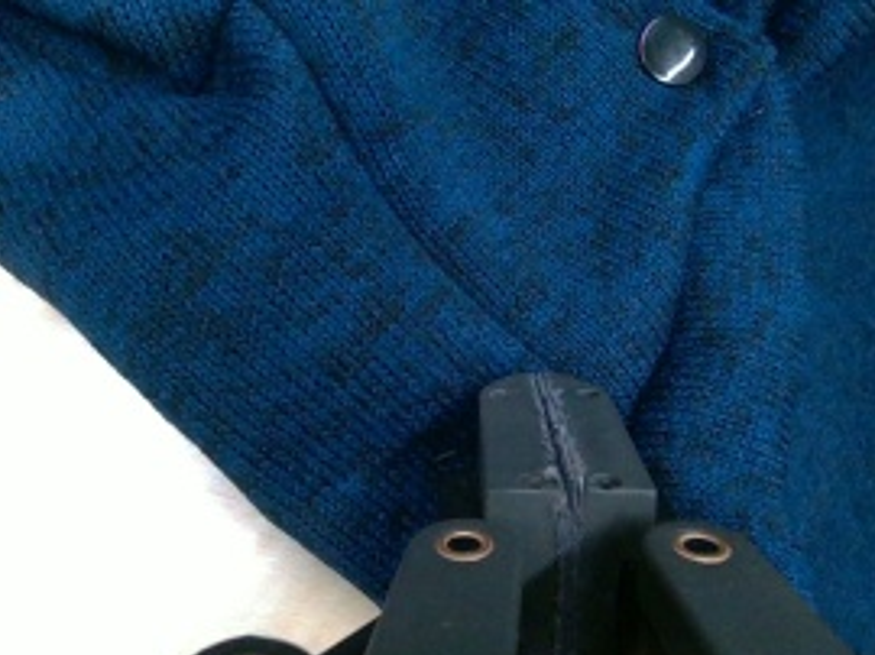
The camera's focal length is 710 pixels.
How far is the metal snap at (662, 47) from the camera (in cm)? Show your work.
True size ≈ 1.2 cm
Endpoints: (639, 40), (703, 61)
Size in pixels = √((703 - 639)² + (61 - 40)²) = 67 px
Distance = focal length × true size / size in pixels = 710 × 1.2 / 67 = 12.7 cm
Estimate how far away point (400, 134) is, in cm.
11.0
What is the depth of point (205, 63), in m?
0.106
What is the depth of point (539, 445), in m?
0.085
